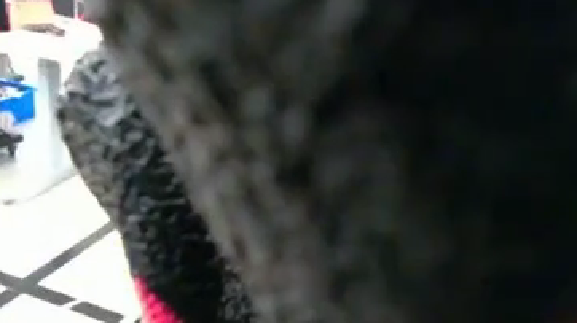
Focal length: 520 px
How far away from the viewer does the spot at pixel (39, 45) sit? approx. 7.2ft
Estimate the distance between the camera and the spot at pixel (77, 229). approx. 8.0ft
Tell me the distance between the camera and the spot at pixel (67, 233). approx. 7.8ft
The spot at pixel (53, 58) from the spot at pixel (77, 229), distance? approx. 2.6ft
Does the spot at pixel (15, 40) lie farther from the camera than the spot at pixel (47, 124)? nope
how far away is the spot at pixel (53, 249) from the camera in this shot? approx. 7.4ft
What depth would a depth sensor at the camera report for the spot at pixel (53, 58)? approx. 7.1ft
